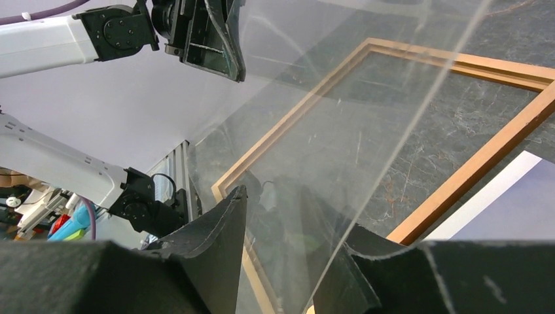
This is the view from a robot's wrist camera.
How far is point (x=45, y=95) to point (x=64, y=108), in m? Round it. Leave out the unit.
0.04
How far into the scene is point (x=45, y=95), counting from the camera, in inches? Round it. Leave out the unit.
26
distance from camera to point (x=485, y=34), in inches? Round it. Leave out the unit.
17
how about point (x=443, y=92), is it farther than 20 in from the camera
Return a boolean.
False
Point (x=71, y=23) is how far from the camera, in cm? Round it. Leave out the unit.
33
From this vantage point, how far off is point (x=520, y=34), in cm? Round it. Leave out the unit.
38
